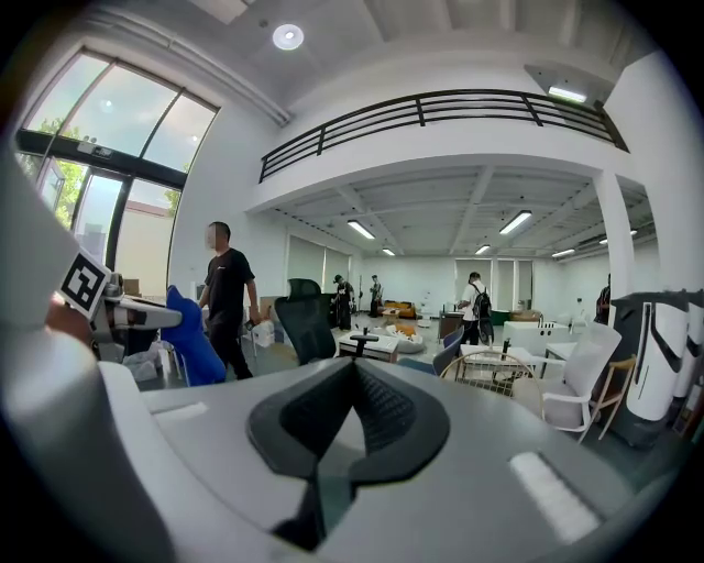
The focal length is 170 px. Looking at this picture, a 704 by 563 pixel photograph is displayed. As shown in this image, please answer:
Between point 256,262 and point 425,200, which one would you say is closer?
point 425,200

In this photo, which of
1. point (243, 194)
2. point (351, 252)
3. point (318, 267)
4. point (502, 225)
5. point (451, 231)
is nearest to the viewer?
point (243, 194)

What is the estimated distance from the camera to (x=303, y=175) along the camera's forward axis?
203.0 centimetres

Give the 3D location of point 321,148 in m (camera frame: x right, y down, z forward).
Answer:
(-0.485, -1.967, 2.120)

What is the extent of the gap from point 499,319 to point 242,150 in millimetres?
8147

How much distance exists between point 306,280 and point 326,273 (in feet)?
13.30

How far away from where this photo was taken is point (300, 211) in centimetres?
345.1

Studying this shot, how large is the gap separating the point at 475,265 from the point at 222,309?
613.7cm

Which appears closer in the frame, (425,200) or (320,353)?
(320,353)

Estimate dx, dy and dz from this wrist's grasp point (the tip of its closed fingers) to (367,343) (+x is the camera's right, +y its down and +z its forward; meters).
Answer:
(0.152, 0.615, 1.535)

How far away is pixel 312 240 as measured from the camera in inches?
178.65

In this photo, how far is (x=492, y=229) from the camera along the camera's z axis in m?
3.29

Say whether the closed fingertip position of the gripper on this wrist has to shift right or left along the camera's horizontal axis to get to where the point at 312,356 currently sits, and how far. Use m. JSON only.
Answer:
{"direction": "left", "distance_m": 0.278}

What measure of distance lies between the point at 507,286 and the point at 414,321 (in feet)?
10.77

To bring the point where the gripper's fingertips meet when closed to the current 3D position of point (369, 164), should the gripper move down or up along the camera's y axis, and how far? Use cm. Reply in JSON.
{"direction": "up", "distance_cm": 130.3}

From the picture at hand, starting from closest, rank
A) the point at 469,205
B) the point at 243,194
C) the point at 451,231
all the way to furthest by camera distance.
the point at 469,205 < the point at 243,194 < the point at 451,231

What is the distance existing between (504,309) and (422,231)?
3706 mm

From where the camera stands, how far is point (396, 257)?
5583 mm

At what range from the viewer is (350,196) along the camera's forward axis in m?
2.43

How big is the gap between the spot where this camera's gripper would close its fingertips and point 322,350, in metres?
1.22

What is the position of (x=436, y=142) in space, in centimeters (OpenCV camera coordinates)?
(82.0, -136.2, 128.1)

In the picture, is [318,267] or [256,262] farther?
[318,267]

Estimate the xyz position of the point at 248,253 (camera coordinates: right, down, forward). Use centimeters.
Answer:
(-205.3, -49.2, 289.5)

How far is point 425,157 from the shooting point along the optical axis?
134.1 cm

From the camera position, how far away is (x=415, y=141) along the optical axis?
1374mm

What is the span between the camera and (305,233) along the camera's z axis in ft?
13.92

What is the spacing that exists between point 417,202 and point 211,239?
301.1 cm
